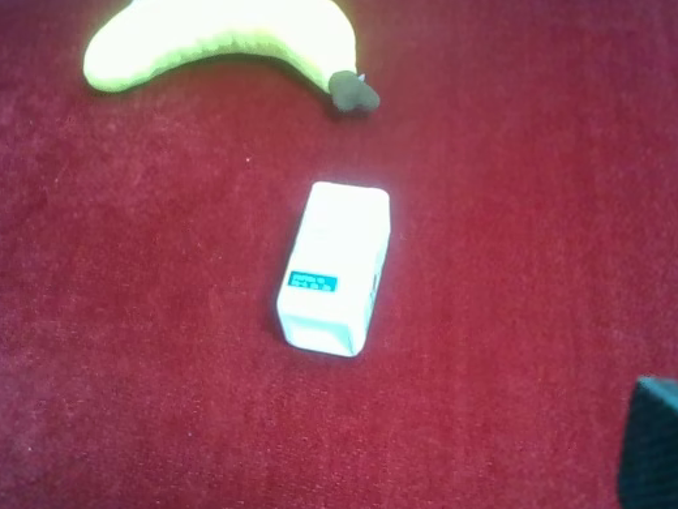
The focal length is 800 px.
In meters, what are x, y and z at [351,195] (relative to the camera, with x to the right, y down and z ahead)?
(0.006, -0.030, 0.410)

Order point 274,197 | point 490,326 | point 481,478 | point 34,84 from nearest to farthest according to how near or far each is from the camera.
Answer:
point 481,478
point 490,326
point 274,197
point 34,84

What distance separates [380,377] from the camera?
399mm

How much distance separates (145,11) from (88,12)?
0.074 metres

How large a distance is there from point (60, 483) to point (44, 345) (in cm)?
7.8

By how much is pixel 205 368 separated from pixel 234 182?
0.123 meters

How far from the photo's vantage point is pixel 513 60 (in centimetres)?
52.2

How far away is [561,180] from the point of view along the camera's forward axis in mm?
464

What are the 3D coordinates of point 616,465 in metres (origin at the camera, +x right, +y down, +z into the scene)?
(0.127, 0.096, 0.366)

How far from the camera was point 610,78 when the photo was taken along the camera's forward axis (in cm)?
50.8

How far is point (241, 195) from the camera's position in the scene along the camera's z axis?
0.470 m

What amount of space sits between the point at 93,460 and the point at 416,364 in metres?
0.164

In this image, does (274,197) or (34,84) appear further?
(34,84)

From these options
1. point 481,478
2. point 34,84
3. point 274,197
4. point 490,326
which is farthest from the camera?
point 34,84

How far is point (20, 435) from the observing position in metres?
0.393

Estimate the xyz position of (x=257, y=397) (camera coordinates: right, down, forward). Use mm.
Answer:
(-41, 71, 396)

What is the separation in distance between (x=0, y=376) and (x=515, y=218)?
0.944 feet

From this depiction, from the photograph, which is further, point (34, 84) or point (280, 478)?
point (34, 84)

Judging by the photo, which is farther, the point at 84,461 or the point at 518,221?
the point at 518,221

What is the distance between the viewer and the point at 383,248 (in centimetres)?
42.2

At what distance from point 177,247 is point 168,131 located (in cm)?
9.1

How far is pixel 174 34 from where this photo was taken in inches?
20.34

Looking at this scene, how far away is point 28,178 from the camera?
1.600 feet
